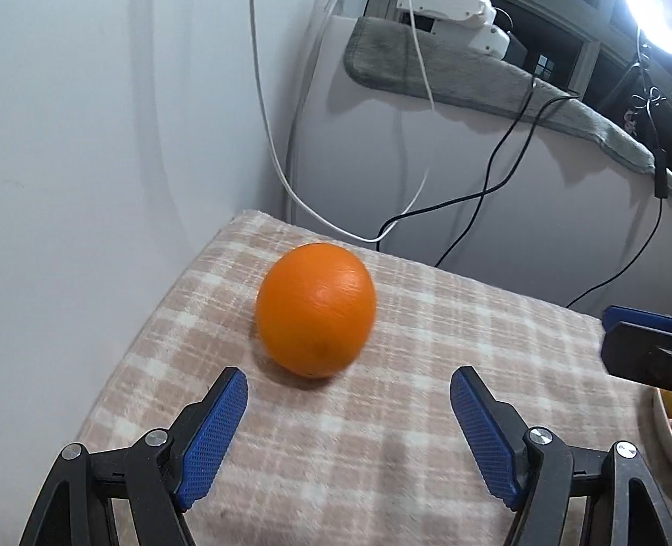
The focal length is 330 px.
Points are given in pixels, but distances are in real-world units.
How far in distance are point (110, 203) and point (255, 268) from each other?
0.120 m

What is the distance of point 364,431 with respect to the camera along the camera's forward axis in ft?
0.502

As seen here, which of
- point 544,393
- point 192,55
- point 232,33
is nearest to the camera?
point 192,55

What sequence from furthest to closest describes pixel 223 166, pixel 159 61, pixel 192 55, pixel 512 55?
1. pixel 512 55
2. pixel 223 166
3. pixel 192 55
4. pixel 159 61

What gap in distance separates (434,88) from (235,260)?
273mm

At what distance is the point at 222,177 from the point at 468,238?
0.326 m

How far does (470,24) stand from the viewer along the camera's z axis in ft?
0.831

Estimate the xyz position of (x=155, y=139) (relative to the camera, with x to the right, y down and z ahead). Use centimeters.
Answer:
(-9.5, -7.0, 14.1)

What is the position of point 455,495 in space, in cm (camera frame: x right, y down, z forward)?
(6.0, 11.3, 12.9)

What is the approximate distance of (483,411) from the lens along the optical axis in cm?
8.3

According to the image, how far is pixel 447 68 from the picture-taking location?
28.6cm

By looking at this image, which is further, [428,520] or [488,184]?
[488,184]

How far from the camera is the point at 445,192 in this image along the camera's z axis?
1.266ft

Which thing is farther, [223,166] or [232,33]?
[223,166]

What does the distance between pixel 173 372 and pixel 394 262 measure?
185 mm

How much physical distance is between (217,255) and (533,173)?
0.369 meters

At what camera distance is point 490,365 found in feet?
0.650

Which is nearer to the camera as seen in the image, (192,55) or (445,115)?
(192,55)

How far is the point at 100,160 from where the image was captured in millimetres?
107

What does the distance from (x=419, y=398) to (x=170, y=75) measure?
22.5 cm

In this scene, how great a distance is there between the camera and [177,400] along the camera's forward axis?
0.144 meters

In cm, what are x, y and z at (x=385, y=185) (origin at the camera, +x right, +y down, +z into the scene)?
(6.2, -11.1, 39.9)

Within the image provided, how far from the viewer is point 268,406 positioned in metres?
0.155
